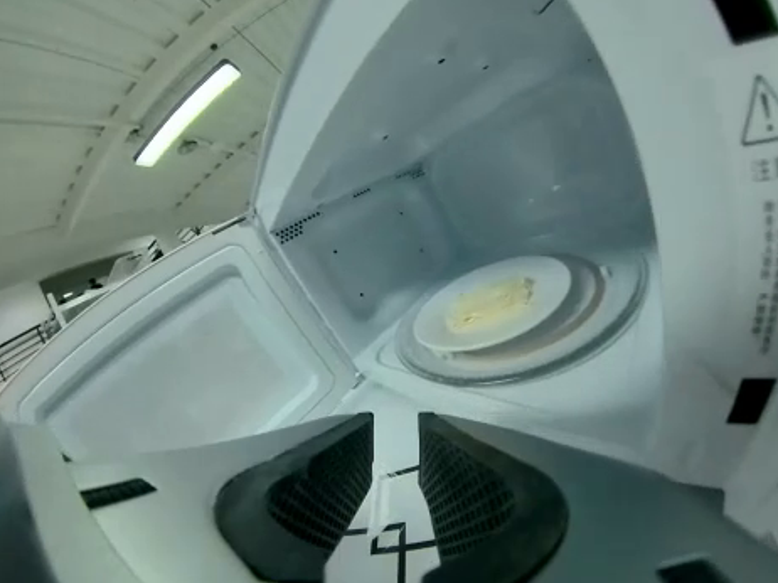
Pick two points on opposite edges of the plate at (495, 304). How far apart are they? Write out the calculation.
Actual span: about 14.3 cm
Edge pixels: (416, 338), (570, 271)
Span in the image = sqrt((570 - 416)^2 + (338 - 271)^2) = 168 px
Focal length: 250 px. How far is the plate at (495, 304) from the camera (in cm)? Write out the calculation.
Distance = focal length * actual span / span in the image = 250 * 14.3 / 168 = 21.3 cm
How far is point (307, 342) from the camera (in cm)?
26.6
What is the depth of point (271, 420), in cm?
23.4
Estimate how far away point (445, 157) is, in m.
0.34
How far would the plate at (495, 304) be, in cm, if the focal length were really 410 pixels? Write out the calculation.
Distance = focal length * actual span / span in the image = 410 * 14.3 / 168 = 34.9 cm
